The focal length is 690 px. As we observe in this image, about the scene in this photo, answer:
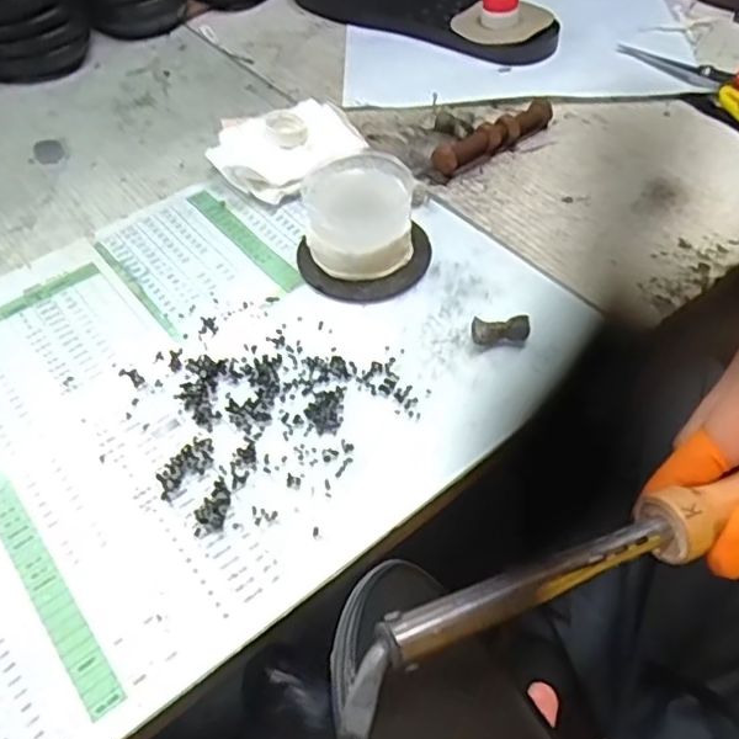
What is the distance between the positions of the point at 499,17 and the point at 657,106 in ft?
0.503

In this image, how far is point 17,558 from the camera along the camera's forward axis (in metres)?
0.323

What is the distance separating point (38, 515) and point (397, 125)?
379 mm

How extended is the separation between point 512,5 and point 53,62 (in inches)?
15.57

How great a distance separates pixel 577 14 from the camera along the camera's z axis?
2.069 feet

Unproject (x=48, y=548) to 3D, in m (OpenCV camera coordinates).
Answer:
(-0.152, 0.085, 0.326)

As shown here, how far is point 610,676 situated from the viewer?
1.563 ft

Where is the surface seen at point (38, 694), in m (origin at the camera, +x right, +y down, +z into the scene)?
(-0.137, 0.134, 0.284)

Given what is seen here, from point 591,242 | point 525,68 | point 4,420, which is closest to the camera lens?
point 4,420

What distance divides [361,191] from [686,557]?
0.271m

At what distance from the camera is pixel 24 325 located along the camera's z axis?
0.417 metres

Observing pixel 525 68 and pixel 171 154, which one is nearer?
pixel 171 154

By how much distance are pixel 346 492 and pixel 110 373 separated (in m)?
0.156

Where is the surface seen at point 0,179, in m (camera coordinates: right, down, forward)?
(-0.270, -0.139, 0.509)

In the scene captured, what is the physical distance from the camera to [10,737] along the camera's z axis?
274 mm

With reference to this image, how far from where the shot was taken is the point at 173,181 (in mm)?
501

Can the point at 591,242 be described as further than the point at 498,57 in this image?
No

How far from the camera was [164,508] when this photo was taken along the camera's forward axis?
1.096ft

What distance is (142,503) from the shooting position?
0.337 meters

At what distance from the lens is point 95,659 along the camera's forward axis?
29.1 cm

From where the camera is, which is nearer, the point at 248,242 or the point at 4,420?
the point at 4,420

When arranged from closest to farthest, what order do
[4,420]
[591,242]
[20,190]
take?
[4,420] → [591,242] → [20,190]

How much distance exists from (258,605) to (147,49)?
521mm
